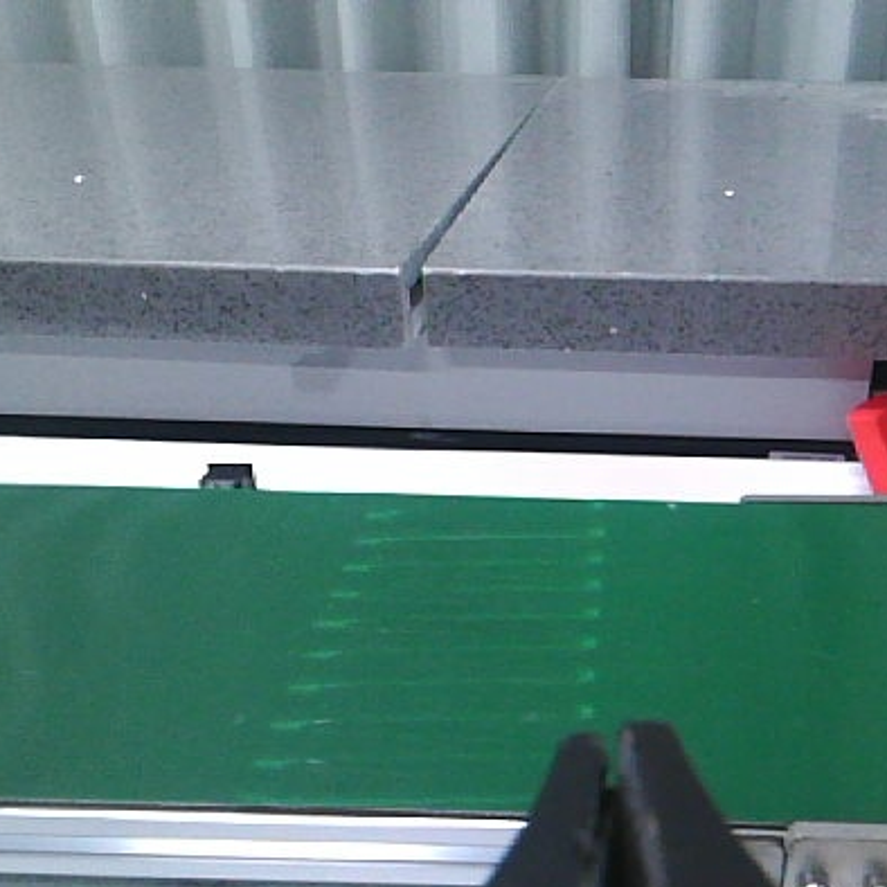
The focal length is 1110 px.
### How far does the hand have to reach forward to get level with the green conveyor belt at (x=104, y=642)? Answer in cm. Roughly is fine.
Roughly 18 cm ahead of the tips.

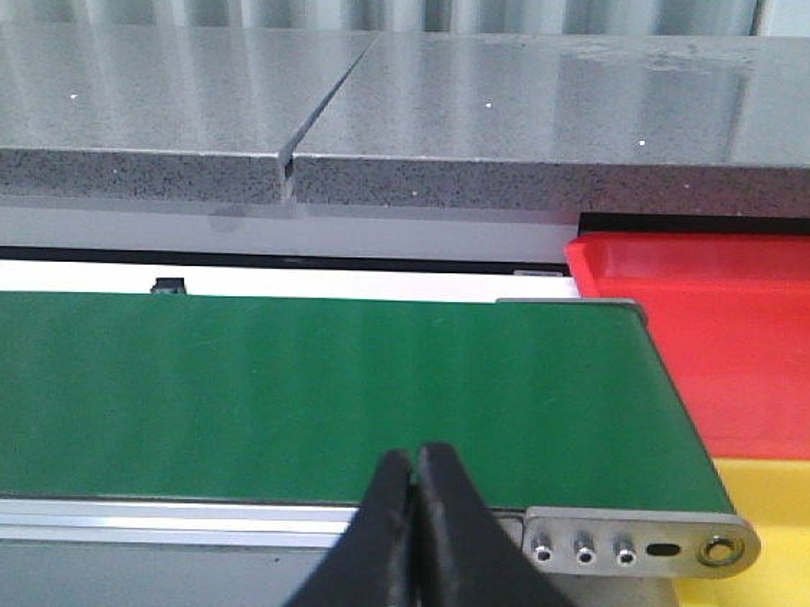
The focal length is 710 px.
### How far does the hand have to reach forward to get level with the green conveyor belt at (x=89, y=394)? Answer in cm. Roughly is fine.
Roughly 18 cm ahead of the tips.

